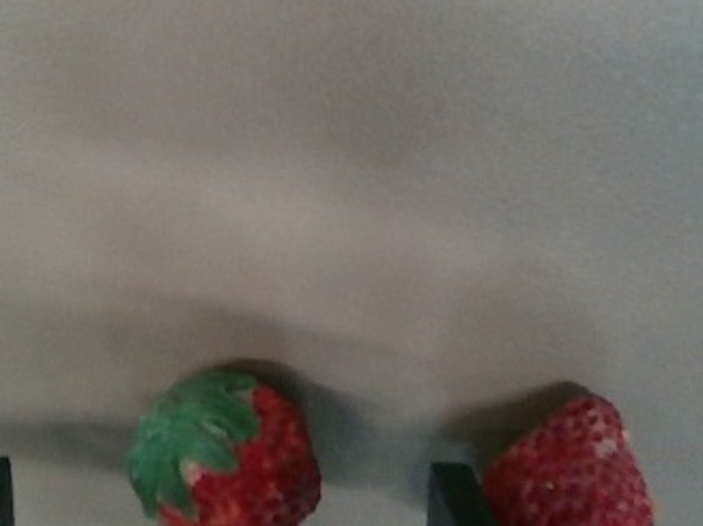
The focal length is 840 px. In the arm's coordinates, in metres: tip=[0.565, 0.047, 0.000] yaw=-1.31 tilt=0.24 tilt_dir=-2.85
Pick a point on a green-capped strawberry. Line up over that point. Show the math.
Green-capped strawberry: at (226, 464)
Going straight down, the gripper lands at: (228, 490)
Offset right in the picture ≈ 0.001 m
Offset up in the picture ≈ 0.023 m
Picture right, in the arm's axes = (cos(yaw), sin(yaw)) = (cos(-1.31), sin(-1.31)) = (0.258, -0.966)
Picture up, in the arm's axes = (-sin(yaw), cos(yaw)) = (0.966, 0.258)
Move = offset right · picture right + offset up · picture up = 0.001 · (0.258, -0.966) + 0.023 · (0.966, 0.258) = (0.022, 0.005) m
Goal = tip + move = (0.565, 0.047) + (0.022, 0.005) = (0.587, 0.052) m
Length of the move = √(0.022² + 0.005²) = 0.023 m
Lined up already (within 0.02 m)? 0.023 ≥ 0.02, so no
